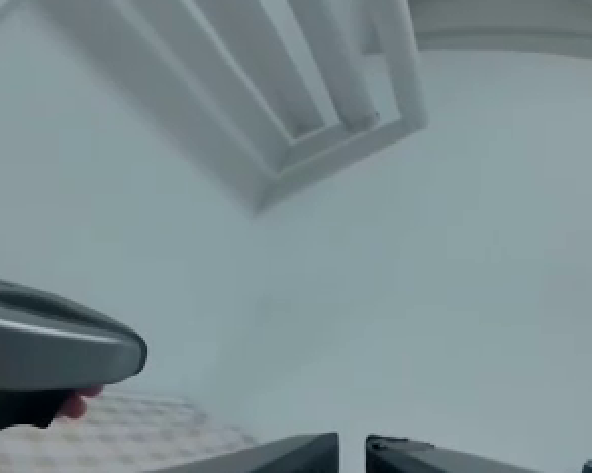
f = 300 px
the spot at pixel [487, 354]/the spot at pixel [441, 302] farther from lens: the spot at pixel [441, 302]
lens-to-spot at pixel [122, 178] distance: 0.765 m
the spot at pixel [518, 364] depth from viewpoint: 0.525 m
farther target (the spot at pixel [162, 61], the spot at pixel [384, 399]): the spot at pixel [162, 61]
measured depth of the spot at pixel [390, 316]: 0.731 m
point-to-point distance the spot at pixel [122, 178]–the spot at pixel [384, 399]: 0.857 m
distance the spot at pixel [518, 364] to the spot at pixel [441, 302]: 0.239 m
